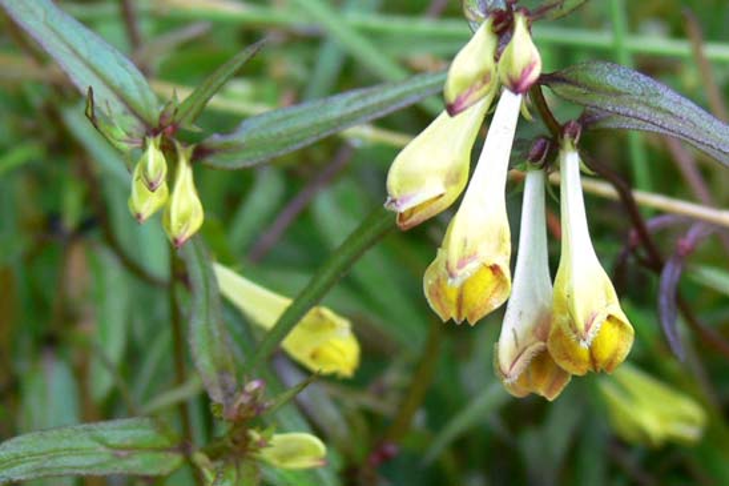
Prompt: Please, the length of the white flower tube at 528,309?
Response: 1.4cm

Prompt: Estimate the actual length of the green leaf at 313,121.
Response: 1.8cm

